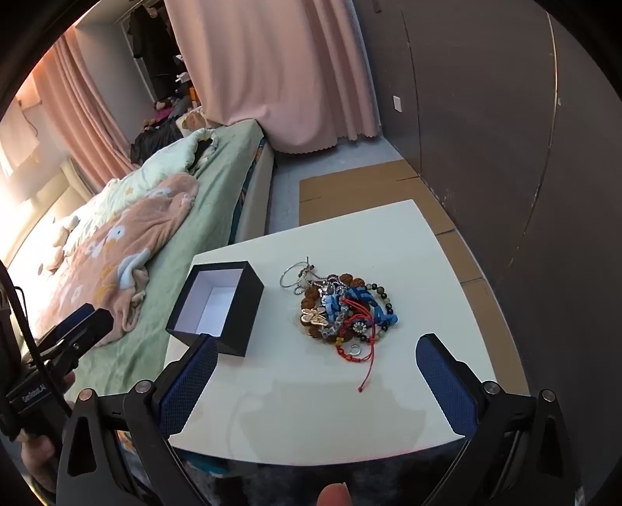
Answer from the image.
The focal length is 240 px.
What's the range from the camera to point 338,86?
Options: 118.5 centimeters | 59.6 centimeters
118.5 centimeters

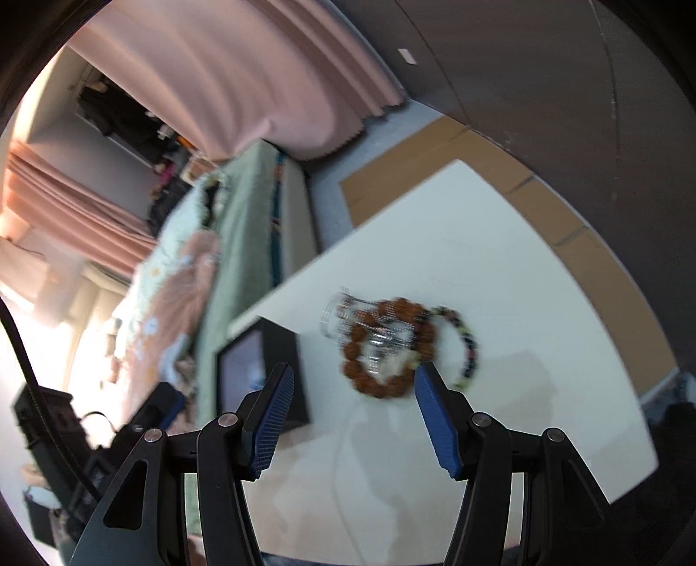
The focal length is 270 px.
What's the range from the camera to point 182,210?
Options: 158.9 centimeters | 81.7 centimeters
81.7 centimeters

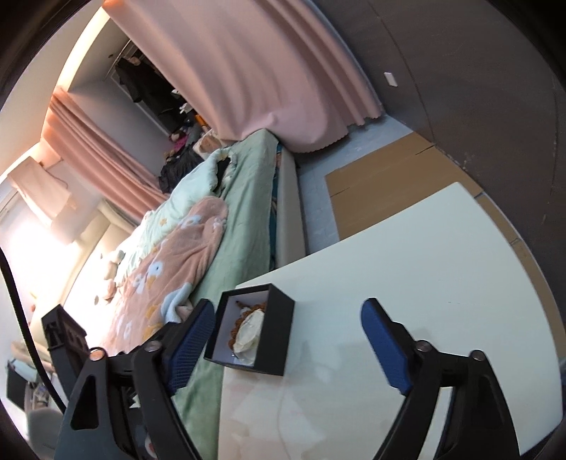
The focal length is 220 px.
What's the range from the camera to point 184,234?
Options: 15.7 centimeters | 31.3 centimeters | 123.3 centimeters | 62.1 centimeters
62.1 centimeters

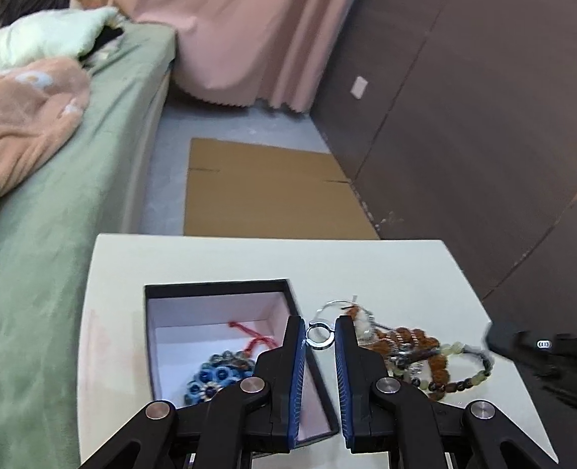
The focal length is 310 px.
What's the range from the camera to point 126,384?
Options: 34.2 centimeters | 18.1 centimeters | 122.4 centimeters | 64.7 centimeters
18.1 centimeters

